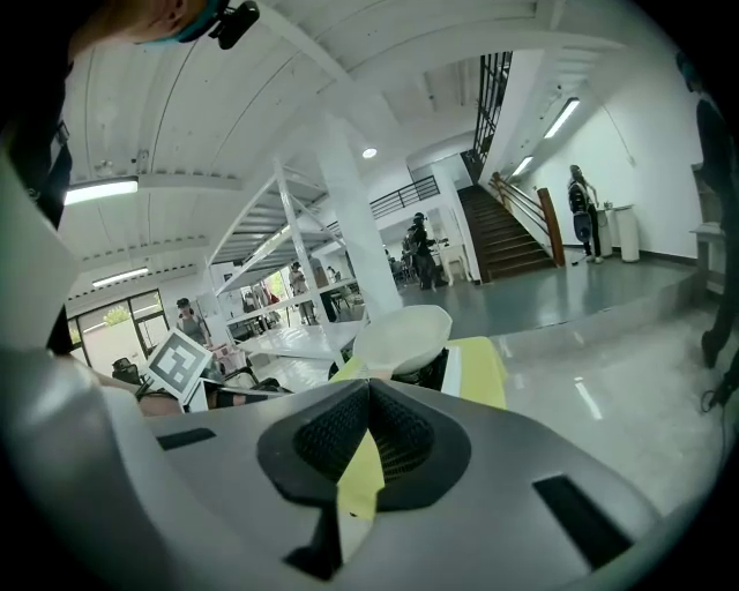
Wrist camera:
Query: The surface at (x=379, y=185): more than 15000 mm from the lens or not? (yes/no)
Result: no
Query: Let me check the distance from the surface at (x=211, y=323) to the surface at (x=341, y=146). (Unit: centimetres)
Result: 521.5 cm
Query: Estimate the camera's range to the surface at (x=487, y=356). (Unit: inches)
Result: 20.5 in
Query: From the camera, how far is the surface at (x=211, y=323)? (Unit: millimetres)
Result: 3803 mm
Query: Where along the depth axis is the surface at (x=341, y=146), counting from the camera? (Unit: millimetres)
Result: 1232 mm
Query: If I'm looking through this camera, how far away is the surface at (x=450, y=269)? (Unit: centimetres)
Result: 346.5 cm
